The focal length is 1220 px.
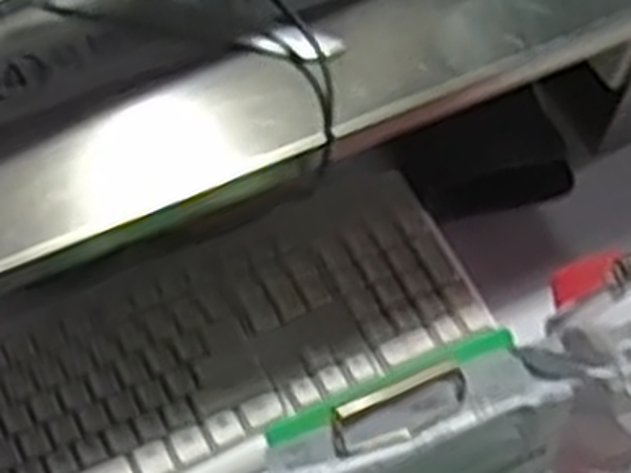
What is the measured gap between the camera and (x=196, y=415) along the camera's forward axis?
0.71 metres

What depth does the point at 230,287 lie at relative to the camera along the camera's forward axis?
762 mm

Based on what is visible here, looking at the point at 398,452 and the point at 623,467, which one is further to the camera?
the point at 623,467

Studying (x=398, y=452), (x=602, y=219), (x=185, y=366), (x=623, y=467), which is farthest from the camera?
(x=602, y=219)

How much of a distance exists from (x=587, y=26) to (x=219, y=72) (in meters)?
0.18

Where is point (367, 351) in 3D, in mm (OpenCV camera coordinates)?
(31, 70, 749)

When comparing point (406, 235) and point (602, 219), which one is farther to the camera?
point (602, 219)

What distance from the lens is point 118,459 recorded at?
2.286 ft

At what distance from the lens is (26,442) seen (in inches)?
27.38

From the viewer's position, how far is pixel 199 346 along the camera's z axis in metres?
0.74

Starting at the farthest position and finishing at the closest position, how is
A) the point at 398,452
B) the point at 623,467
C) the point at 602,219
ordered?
the point at 602,219 > the point at 623,467 > the point at 398,452

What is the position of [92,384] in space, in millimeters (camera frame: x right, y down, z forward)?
(-133, 88, 716)

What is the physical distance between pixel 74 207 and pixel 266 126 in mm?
99

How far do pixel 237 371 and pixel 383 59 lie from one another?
0.754 ft

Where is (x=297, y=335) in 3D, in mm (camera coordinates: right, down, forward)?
(-11, 61, 753)

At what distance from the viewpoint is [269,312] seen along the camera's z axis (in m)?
0.76

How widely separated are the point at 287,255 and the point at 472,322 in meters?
0.12

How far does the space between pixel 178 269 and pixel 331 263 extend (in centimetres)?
9.7

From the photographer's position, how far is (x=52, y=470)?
69.0cm

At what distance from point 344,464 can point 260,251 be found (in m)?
0.24

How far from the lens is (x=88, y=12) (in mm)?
596

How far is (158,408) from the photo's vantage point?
713mm

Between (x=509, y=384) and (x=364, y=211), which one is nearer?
(x=509, y=384)
